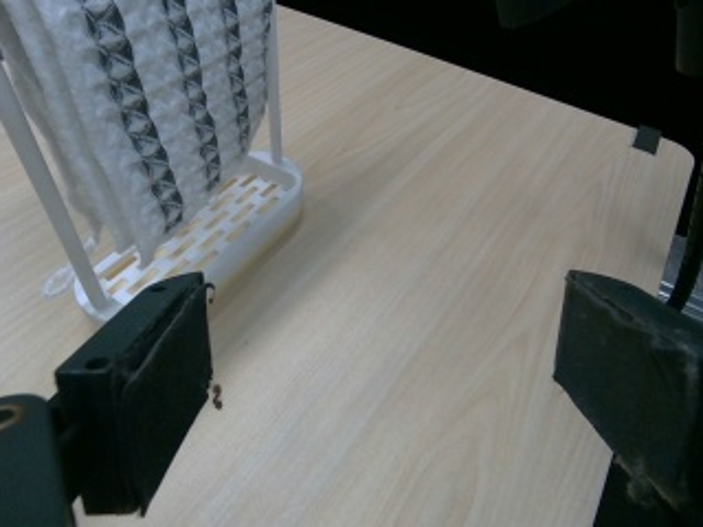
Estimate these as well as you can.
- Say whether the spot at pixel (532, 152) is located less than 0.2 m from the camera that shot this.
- no
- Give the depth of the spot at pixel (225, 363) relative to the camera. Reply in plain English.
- It's roughly 0.256 m from the lens.
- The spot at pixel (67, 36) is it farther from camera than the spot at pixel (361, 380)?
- no
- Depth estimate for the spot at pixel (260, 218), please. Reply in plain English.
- The camera is 0.300 m from the spot at pixel (260, 218).
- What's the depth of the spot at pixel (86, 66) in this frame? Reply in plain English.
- The depth is 0.153 m.
